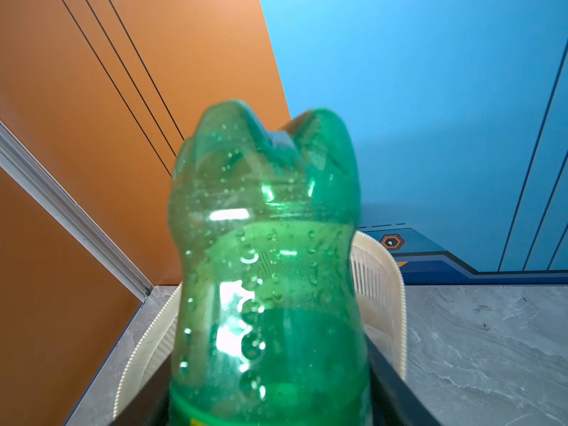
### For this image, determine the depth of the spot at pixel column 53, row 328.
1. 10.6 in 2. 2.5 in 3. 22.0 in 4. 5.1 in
3

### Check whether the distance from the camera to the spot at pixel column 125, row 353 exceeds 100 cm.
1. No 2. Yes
1

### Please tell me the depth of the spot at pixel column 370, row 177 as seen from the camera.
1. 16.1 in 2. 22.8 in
1

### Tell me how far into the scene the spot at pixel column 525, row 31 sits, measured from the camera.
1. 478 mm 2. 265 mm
2

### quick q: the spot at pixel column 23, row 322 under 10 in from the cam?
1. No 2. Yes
1

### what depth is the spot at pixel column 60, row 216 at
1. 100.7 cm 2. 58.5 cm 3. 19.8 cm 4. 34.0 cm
2

